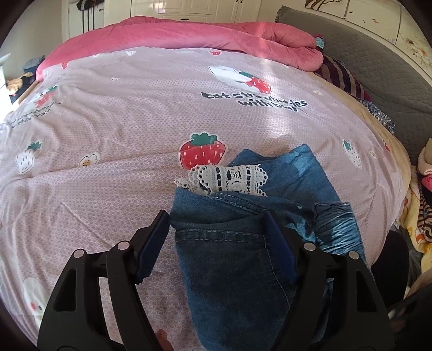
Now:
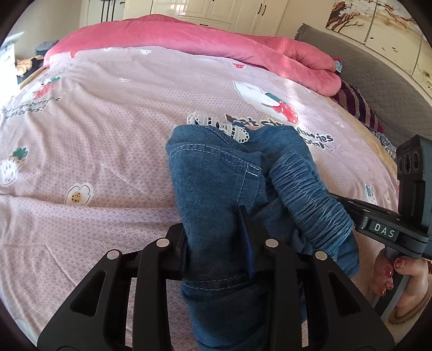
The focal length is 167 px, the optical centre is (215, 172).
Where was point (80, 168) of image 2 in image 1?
[88, 144]
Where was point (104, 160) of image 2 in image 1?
[107, 135]
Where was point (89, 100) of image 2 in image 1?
[88, 97]
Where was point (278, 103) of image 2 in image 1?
[250, 78]
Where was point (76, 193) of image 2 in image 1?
[86, 160]
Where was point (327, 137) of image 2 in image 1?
[301, 102]
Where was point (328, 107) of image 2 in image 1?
[308, 80]
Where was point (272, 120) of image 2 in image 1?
[243, 92]
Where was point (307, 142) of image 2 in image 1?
[277, 106]
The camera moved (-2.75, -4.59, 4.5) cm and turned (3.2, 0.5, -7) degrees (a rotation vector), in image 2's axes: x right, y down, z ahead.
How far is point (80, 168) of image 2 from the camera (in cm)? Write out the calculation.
In image 1: (88, 144)
Lens distortion: too large to triangulate
Depth ≈ 13.4 cm
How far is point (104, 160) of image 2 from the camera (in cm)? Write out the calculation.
In image 1: (107, 135)
Lens distortion: too large to triangulate
Depth ≈ 14.9 cm
